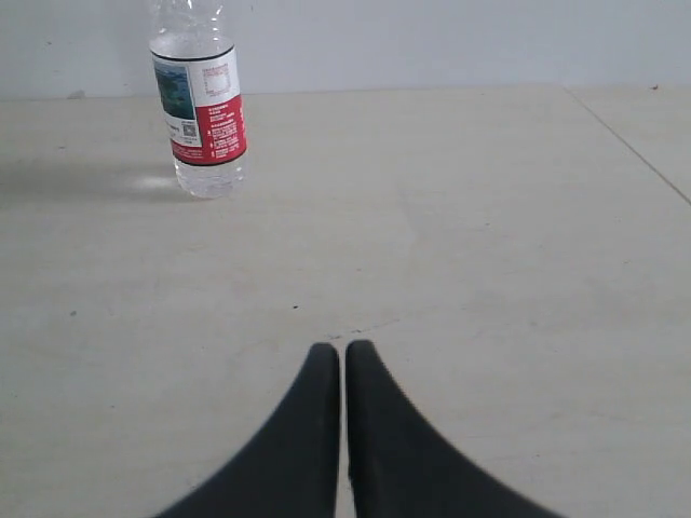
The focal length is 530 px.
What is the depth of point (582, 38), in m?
0.648
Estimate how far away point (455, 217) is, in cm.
45.7
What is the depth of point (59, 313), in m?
0.347
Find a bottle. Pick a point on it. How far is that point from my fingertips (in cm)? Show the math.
Where the fingertips would meet: pixel (350, 383), depth: about 12.0 cm
Bottle: pixel (192, 49), depth: about 38.1 cm
Ahead = object depth - fingertip depth = 38.1 - 12.0 = 26.1 cm
Right of the fingertips: about -10.9 cm
Down from the fingertips: about -16.5 cm
Total distance = sqrt(ahead^2 + right^2 + down^2) = sqrt(26.1^2 + (-10.9)^2 + (-16.5)^2) = 32.7 cm
